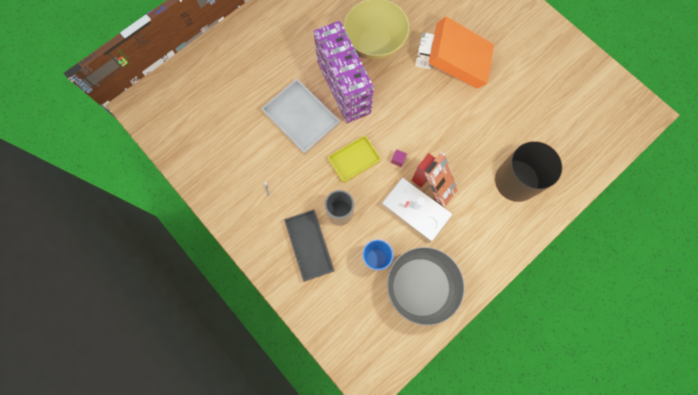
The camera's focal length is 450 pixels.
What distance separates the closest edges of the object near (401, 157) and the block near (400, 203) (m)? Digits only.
0.039
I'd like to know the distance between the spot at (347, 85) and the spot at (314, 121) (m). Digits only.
0.173
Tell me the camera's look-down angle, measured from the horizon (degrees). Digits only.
75
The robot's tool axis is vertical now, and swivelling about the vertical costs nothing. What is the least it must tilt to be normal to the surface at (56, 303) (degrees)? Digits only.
90
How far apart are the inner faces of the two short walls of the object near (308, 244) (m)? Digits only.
0.154
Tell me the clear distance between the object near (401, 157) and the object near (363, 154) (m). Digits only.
0.028
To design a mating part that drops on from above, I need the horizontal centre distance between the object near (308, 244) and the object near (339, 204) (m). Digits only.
0.115
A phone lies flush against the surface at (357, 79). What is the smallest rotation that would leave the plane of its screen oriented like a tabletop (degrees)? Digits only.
0
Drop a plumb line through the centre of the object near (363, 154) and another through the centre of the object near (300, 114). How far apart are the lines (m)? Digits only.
0.188
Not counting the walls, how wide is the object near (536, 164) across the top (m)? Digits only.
0.116
